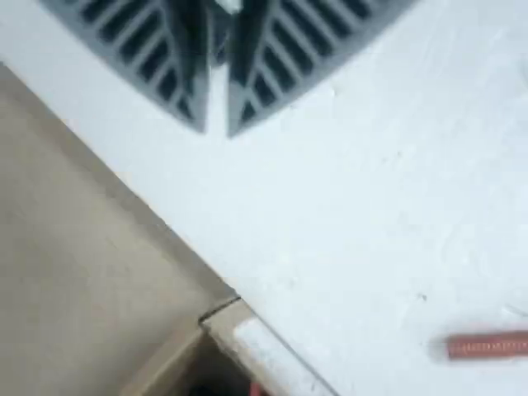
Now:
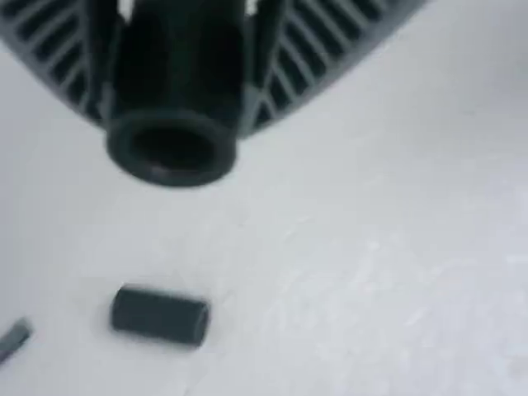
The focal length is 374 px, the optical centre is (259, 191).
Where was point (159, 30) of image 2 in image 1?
moved
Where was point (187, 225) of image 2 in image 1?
out of view
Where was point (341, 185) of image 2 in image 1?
out of view
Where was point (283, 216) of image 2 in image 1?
out of view
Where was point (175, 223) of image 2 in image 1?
out of view
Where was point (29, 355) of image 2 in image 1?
out of view
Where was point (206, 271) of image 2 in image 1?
out of view
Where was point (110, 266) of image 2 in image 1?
out of view
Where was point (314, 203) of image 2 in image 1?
out of view
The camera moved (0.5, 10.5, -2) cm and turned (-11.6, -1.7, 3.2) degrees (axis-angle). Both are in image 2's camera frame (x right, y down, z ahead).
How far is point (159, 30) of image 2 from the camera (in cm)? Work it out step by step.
In image 1: it moved, so can't triangulate
Estimated depth ≈ 8.0 cm
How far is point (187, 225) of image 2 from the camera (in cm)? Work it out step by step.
In image 1: out of view, so can't triangulate
Estimated depth ≈ 29.1 cm
